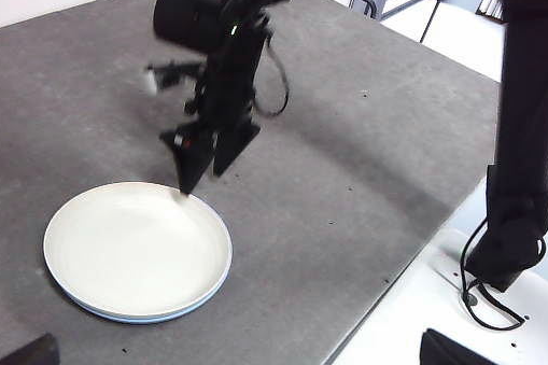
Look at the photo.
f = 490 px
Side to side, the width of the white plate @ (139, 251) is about 8.2 inches.
